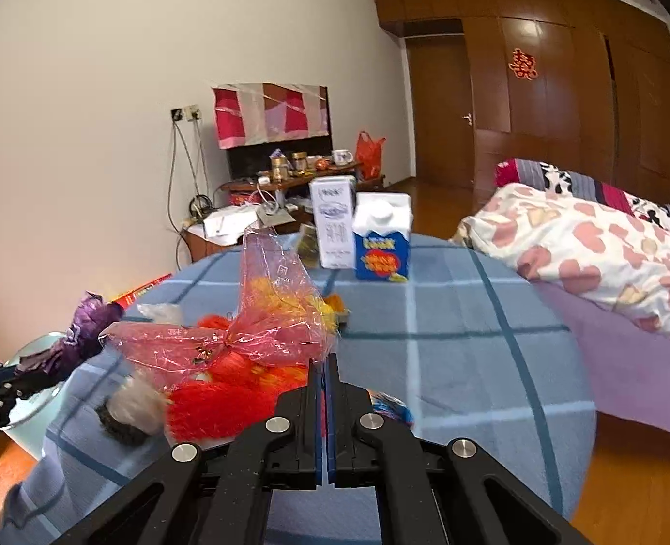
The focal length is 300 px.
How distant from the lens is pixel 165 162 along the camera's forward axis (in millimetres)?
1312

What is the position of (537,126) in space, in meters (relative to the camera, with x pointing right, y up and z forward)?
(2.068, 1.510, 2.255)

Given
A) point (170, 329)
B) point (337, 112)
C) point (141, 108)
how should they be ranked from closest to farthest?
point (170, 329) → point (141, 108) → point (337, 112)

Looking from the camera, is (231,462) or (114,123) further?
(114,123)

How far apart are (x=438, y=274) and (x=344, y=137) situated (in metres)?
2.497

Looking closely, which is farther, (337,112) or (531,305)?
(337,112)

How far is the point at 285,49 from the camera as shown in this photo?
174.4 centimetres

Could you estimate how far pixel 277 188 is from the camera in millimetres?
1409

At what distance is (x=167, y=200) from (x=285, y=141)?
0.794 meters

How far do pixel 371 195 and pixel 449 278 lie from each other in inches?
5.96

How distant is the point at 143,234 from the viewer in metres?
1.300

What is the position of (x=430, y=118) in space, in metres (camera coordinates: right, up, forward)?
(1.274, 2.034, 3.447)

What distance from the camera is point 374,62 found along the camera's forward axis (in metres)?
2.711

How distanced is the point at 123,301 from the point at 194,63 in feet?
4.417

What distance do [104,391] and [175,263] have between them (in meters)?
1.426

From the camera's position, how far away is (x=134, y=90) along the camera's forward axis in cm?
104.3

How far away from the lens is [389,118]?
319.8 cm

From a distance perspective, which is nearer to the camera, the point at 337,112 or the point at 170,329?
the point at 170,329

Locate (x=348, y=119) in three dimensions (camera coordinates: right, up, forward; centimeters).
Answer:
(14.1, 143.5, 254.6)

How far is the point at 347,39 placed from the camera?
227.0 centimetres

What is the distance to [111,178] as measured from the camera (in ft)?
3.569

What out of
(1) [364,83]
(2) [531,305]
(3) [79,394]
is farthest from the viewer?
(1) [364,83]

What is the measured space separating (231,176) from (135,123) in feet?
2.045
